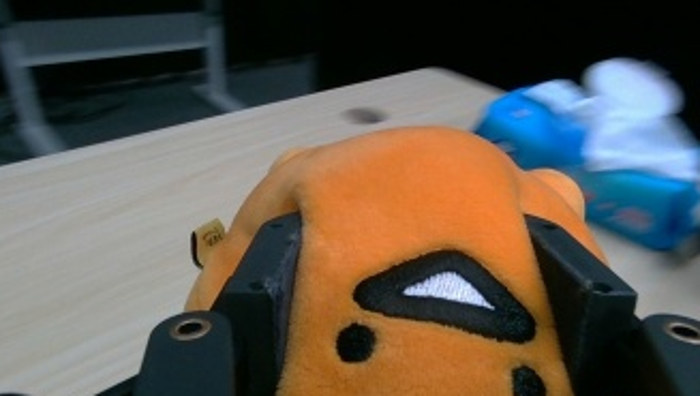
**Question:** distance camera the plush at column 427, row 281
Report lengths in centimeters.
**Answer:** About 8 centimeters.

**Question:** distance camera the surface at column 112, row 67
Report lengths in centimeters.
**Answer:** About 221 centimeters.

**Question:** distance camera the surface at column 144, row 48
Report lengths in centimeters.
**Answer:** About 194 centimeters.

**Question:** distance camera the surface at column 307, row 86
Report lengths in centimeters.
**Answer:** About 253 centimeters.

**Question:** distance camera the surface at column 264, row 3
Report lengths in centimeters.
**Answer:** About 254 centimeters.

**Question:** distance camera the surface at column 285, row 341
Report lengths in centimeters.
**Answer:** About 8 centimeters.

